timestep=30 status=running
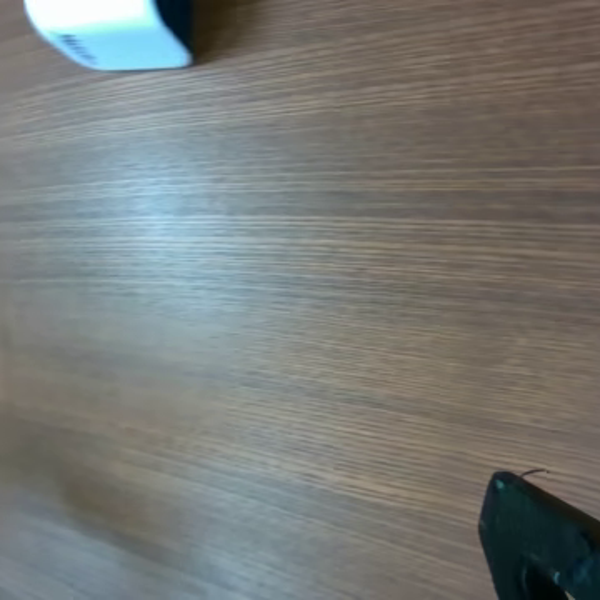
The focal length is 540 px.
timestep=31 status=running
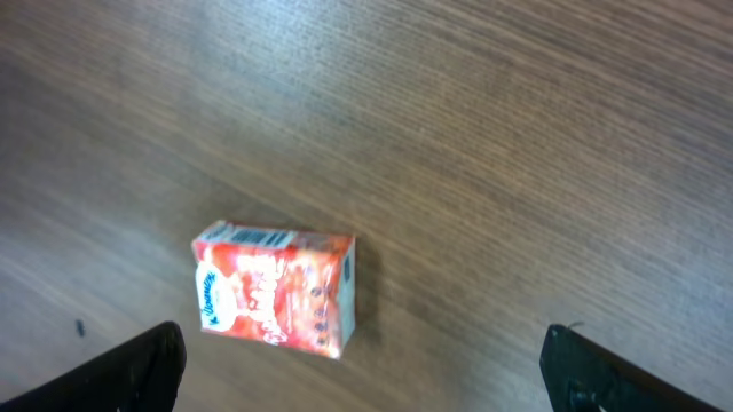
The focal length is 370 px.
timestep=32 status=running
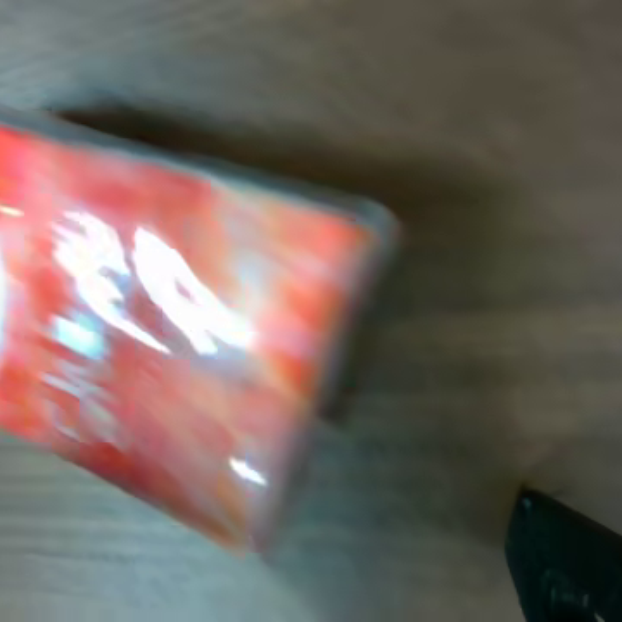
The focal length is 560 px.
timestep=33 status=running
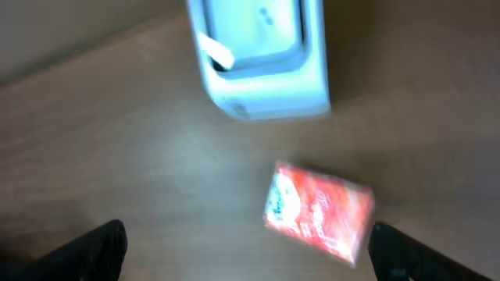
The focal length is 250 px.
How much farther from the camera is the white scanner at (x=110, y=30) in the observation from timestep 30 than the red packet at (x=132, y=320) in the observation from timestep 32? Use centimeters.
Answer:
22.0 cm
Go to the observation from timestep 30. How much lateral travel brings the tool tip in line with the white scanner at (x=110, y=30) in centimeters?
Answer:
left: 6.3 cm
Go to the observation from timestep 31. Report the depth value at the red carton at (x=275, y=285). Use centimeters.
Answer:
16.1 cm
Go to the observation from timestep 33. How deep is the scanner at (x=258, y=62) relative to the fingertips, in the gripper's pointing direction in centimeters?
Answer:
11.7 cm
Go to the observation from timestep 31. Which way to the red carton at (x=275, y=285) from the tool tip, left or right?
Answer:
left
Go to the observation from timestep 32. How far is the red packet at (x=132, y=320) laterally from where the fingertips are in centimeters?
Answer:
left: 1.5 cm
